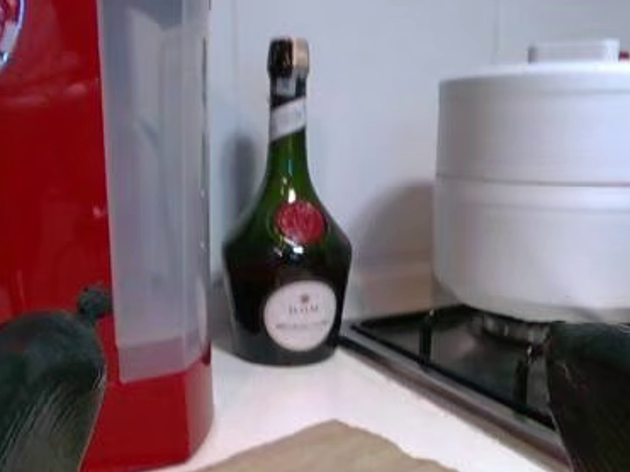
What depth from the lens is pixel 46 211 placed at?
0.32m

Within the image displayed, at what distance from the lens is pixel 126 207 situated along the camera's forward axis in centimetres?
33.4

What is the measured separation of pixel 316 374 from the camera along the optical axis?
511mm

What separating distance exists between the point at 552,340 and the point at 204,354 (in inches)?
12.25

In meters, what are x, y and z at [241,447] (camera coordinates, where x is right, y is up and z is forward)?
(-0.042, -0.120, 0.388)

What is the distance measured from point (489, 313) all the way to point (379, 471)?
23.0 centimetres

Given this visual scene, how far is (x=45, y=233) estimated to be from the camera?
317 millimetres

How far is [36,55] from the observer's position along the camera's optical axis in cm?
30.3

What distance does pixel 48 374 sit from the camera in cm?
7.2

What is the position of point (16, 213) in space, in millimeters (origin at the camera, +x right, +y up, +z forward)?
(-137, 10, 311)

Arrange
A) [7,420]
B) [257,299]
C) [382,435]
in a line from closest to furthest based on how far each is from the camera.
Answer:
[7,420]
[382,435]
[257,299]

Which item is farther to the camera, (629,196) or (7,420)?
(629,196)

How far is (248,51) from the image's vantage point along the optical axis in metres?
0.59

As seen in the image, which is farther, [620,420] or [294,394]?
[294,394]

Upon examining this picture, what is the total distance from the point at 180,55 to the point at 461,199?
9.69 inches

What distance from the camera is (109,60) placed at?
321mm

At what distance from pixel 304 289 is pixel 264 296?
0.03m

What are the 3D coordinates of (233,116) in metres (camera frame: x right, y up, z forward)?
(-0.070, 0.101, 0.590)

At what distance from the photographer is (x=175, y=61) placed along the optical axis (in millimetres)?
344

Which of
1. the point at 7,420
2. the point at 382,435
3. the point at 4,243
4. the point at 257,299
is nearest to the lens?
the point at 7,420

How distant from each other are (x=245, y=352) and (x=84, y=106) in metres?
0.27

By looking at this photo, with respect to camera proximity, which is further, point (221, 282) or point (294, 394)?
point (221, 282)

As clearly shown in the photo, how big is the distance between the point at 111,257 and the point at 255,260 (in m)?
0.19
